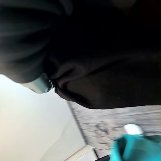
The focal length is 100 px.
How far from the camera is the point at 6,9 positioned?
0.10 meters

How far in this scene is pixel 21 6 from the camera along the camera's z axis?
10.6 cm

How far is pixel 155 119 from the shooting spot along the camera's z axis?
29.63 inches

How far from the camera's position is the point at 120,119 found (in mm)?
999

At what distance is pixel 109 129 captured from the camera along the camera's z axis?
117.4 cm
